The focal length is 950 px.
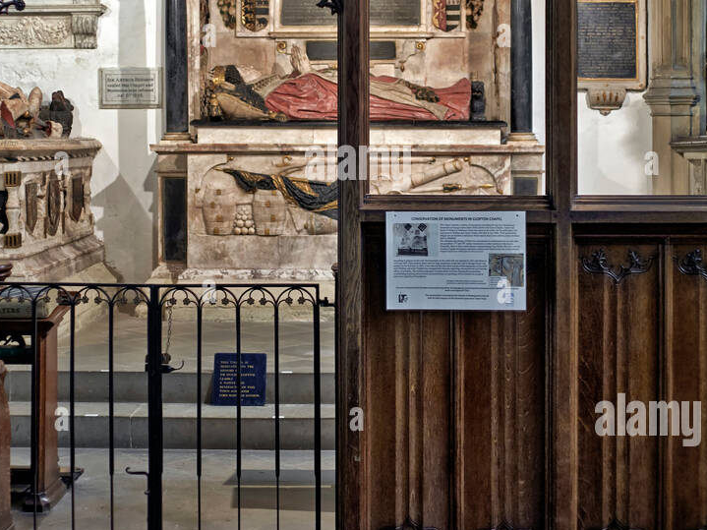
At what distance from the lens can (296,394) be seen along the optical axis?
21.6 ft

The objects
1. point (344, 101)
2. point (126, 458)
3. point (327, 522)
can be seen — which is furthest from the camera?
point (126, 458)

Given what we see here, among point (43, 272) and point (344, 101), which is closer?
point (344, 101)

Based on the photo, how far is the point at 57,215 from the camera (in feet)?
29.8

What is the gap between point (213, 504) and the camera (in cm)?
517

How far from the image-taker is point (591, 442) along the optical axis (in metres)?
3.91

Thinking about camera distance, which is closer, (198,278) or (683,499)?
(683,499)

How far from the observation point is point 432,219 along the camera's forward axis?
3.81 metres

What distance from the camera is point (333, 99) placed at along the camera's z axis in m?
9.37

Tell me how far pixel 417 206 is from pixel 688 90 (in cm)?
718

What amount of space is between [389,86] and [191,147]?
2065 mm

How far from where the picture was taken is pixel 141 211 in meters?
10.4

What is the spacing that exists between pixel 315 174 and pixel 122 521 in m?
4.66

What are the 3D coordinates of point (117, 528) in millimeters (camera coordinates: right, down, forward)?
(-1175, 1307, 4797)

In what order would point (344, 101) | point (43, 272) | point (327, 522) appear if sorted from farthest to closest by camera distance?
1. point (43, 272)
2. point (327, 522)
3. point (344, 101)

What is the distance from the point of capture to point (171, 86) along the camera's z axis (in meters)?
9.16

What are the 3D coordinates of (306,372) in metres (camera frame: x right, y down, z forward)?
(-0.33, 0.74, 6.65)

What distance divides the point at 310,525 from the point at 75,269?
523 centimetres

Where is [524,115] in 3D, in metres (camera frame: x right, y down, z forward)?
(1.69, -1.48, 9.29)

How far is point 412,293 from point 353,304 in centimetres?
24

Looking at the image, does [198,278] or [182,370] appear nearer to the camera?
[182,370]

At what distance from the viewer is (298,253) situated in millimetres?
8956

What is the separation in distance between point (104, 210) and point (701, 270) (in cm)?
778
